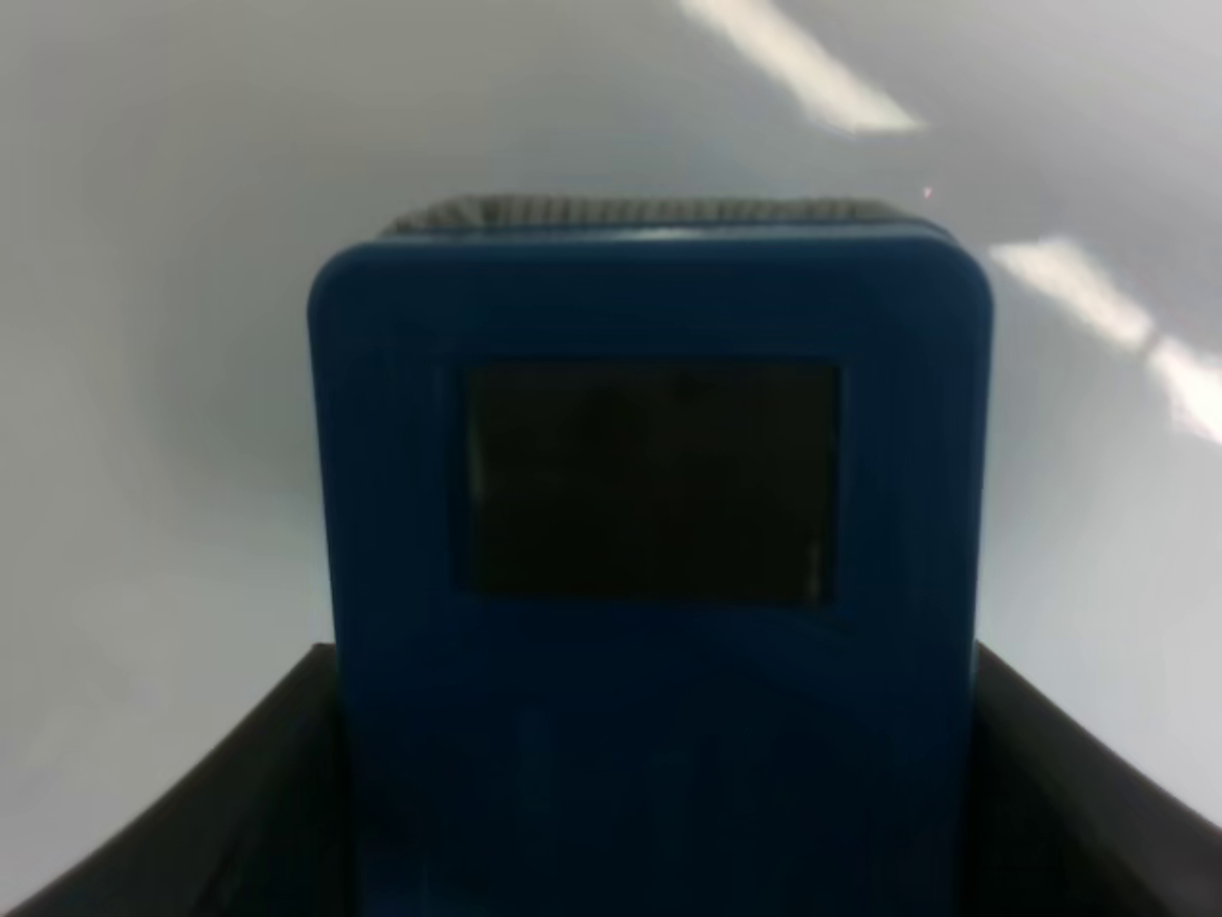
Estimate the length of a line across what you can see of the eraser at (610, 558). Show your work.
Actual span ≈ 5.7 cm
Opposite edges: (331, 558), (976, 558)
Span in pixels = 976 - 331 = 645 px
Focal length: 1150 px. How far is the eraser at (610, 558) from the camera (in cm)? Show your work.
Depth = focal length × actual span / span in pixels = 1150 × 5.7 / 645 = 10.2 cm
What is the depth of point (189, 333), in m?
0.170
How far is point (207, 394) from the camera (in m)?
0.172
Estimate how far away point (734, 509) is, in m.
0.101
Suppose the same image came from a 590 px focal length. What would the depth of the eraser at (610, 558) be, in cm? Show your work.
Depth = focal length × actual span / span in pixels = 590 × 5.7 / 645 = 5.2 cm
